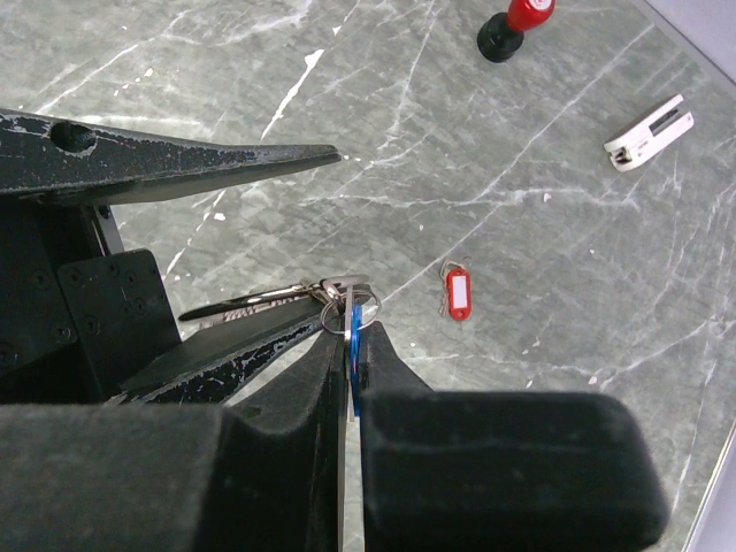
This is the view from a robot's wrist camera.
sensor-to-pixel 382,21 distance - 42.0 centimeters.
nearer to lens (pixel 284,32 / pixel 514,395) - Pixel 514,395.
pixel 296,217 vs pixel 572,343 farther - Pixel 572,343.
